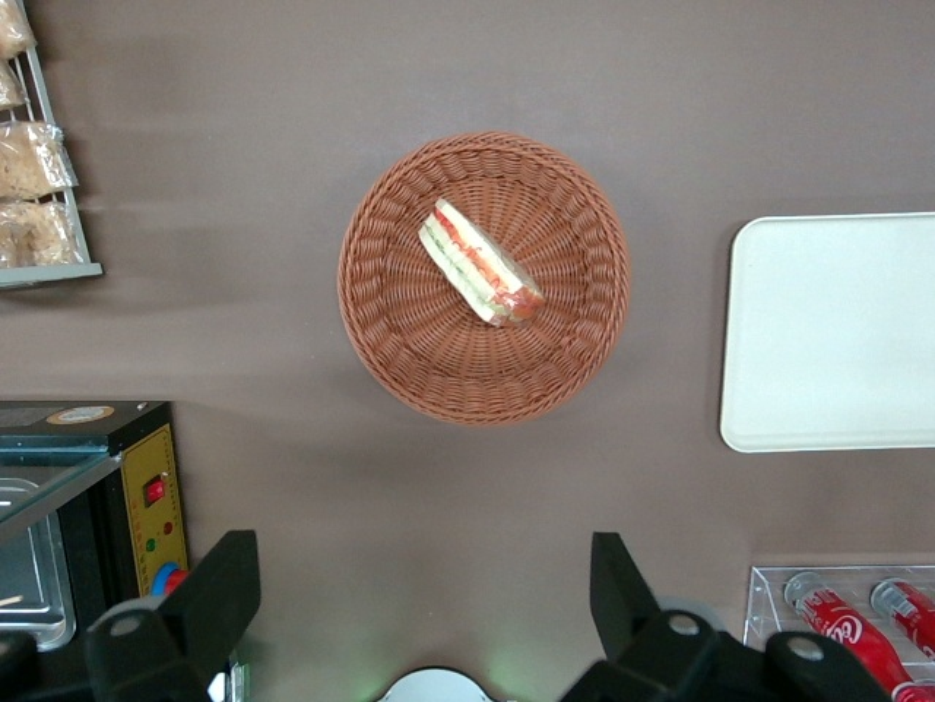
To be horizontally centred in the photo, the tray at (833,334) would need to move left.
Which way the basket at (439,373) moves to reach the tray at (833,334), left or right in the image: right.
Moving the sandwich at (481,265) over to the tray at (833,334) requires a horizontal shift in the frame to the right.
